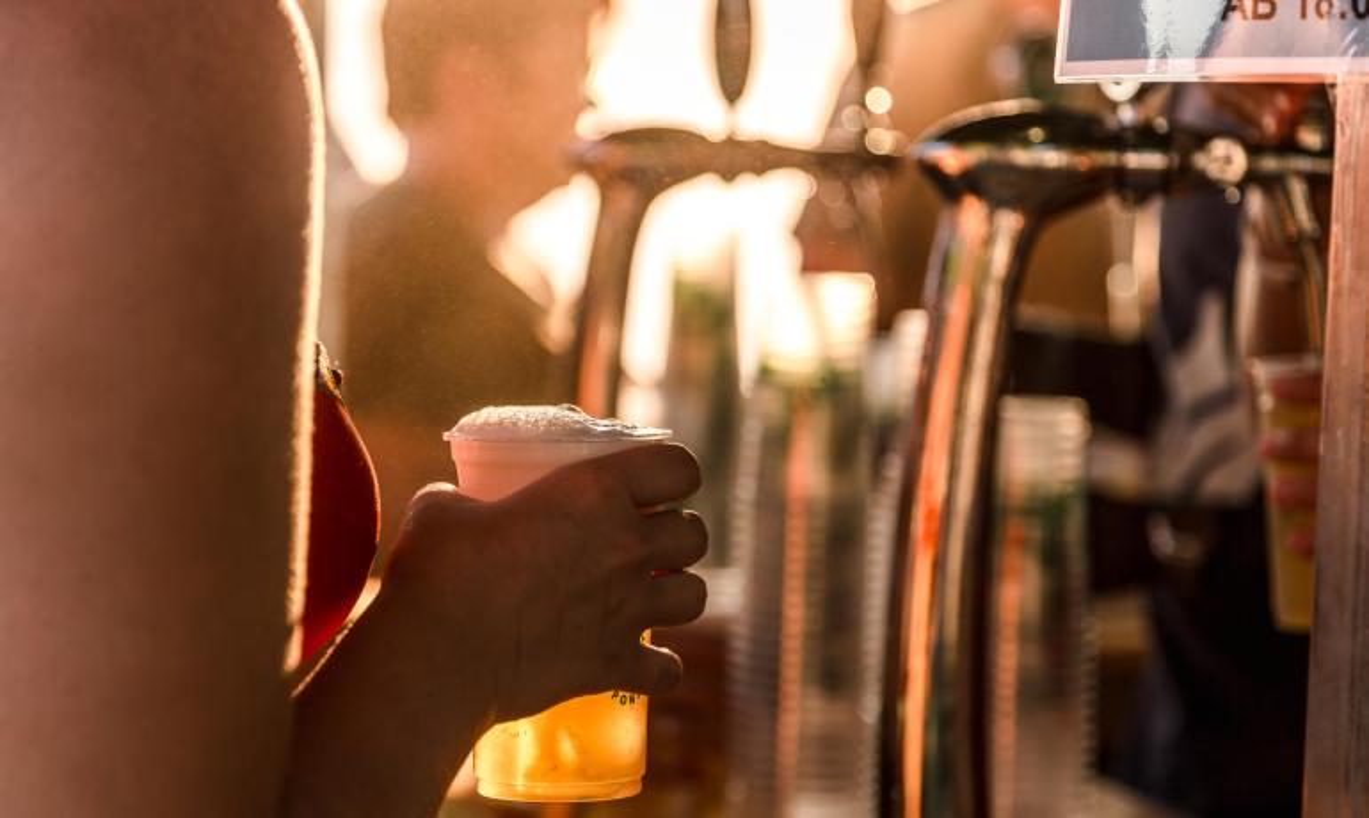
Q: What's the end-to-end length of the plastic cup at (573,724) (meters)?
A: 0.155 m
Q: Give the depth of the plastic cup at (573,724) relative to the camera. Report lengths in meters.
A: 1.091 m
